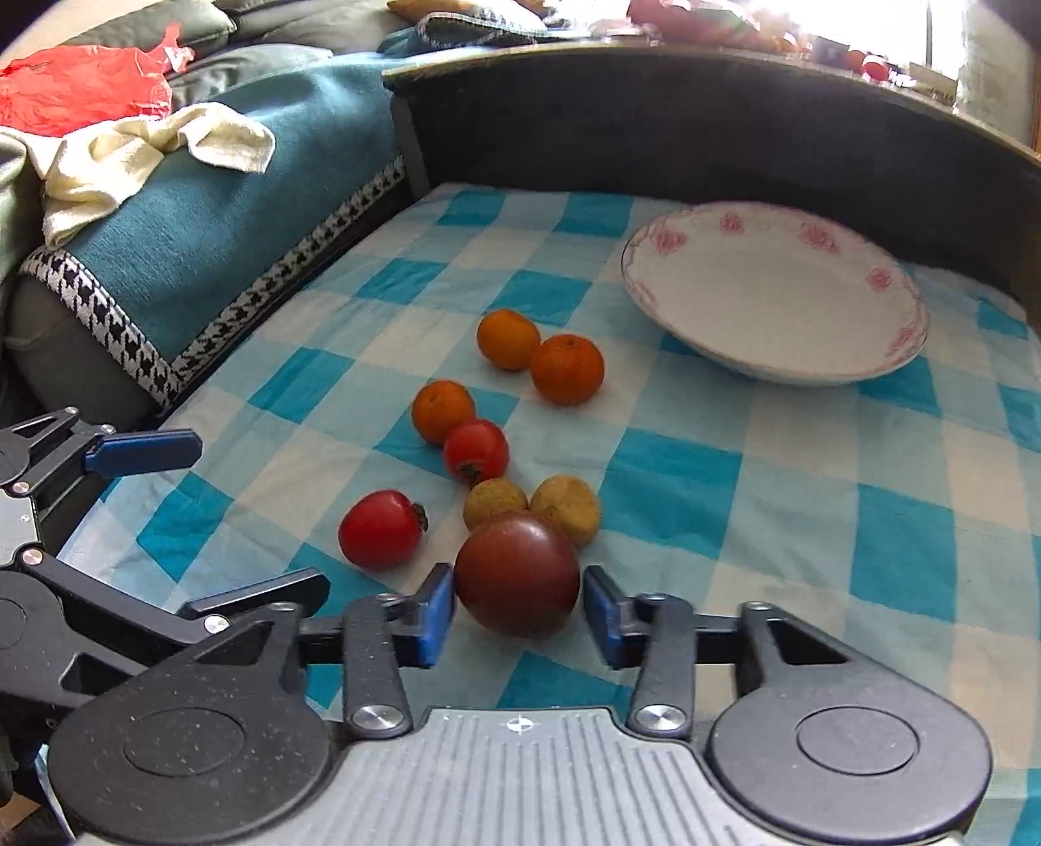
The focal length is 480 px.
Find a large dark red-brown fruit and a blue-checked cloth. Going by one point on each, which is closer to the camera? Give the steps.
Large dark red-brown fruit: pixel (514, 568), depth ≈ 13.1 cm
Blue-checked cloth: pixel (879, 509), depth ≈ 16.0 cm
Depths: 13.1 < 16.0
Answer: large dark red-brown fruit
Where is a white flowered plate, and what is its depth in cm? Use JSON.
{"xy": [782, 295], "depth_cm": 24.1}
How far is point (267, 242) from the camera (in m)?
0.307
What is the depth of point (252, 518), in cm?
20.8
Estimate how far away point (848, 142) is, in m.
0.214
